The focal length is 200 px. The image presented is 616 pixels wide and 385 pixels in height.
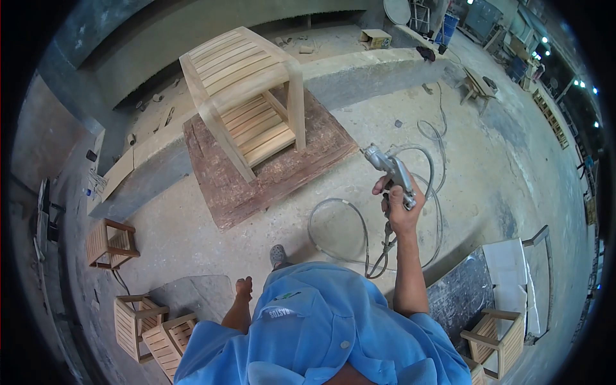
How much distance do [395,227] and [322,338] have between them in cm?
21.4

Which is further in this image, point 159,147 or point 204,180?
point 159,147

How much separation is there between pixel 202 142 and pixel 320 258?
40.64 inches

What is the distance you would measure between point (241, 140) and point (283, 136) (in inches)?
6.76

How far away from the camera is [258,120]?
769 millimetres

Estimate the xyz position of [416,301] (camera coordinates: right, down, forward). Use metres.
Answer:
(0.219, 0.219, 0.322)

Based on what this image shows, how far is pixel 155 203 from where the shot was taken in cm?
145.5

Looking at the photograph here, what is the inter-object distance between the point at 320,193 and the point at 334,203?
13.1cm

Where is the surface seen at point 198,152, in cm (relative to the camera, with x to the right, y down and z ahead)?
(-57.6, -21.9, 88.0)

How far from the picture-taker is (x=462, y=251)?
1.262 m

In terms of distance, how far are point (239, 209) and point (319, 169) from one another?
37.9 centimetres

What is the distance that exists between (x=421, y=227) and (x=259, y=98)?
55.57 inches

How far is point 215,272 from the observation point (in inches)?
51.28

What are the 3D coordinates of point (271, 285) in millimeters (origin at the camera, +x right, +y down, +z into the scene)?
(-94, 216, 433)

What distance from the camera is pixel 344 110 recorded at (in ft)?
5.689

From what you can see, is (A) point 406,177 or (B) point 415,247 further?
(B) point 415,247

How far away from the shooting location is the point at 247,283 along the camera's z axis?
0.632m

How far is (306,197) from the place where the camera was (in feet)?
4.834

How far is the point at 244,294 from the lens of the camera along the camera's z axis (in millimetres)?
558

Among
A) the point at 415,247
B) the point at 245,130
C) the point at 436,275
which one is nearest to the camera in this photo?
the point at 415,247

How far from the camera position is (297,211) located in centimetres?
145.1

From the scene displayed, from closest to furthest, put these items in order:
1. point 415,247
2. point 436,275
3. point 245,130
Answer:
1. point 415,247
2. point 245,130
3. point 436,275

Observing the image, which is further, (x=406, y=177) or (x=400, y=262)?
(x=400, y=262)
